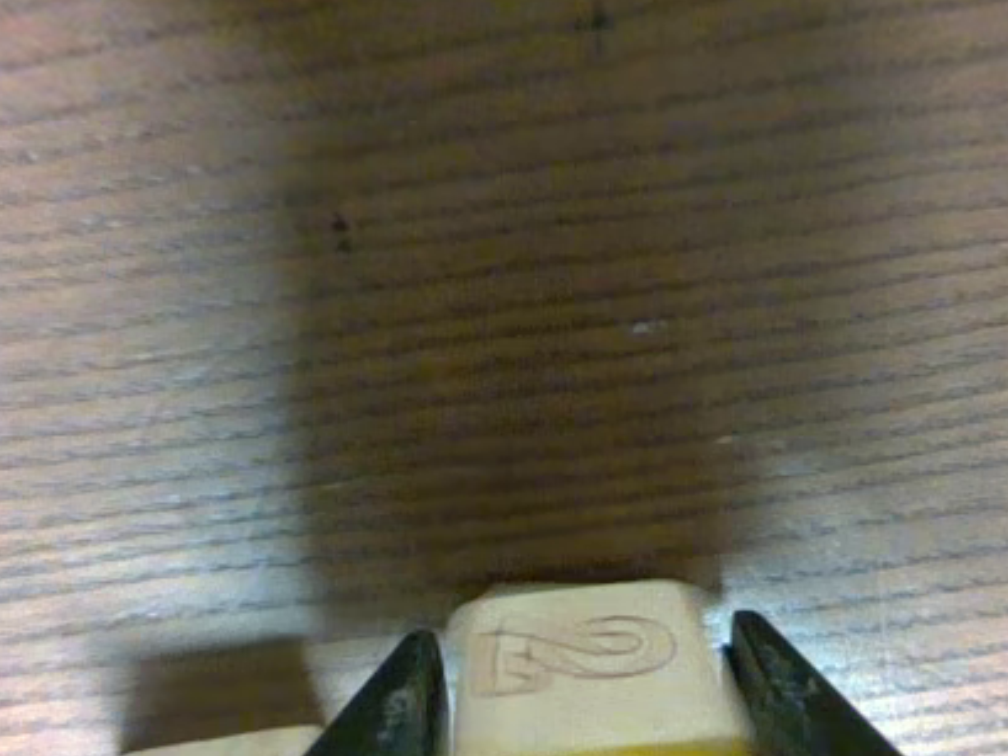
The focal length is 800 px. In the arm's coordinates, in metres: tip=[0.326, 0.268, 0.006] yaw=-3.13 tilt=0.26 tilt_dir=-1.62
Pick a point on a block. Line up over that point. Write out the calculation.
Block: at (600, 749)
Spot straight below the gripper: (564, 696)
Gap right in the picture ~ 0.003 m
Gap up in the picture ~ 0.006 m (as if seen from straight overhead; perspective puts the point's pixel below the landing spot)
Picture right, in the arm's axes = (cos(yaw), sin(yaw)) = (cos(-3.13), sin(-3.13)) = (-1.000, -0.012)
Picture up, in the arm's axes = (-sin(yaw), cos(yaw)) = (0.012, -1.000)
Move = gap right * picture right + gap up * picture up = 0.003 * (-1.000, -0.012) + 0.006 * (0.012, -1.000) = (-0.003, -0.006) m
New position = tip + move = (0.326, 0.268) + (-0.003, -0.006) = (0.323, 0.262) m
Distance to move = sqrt((-0.003)**2 + (-0.006)**2) = 0.007 m
Already lined up (within 0.02 m)? 0.007 < 0.02, so yes
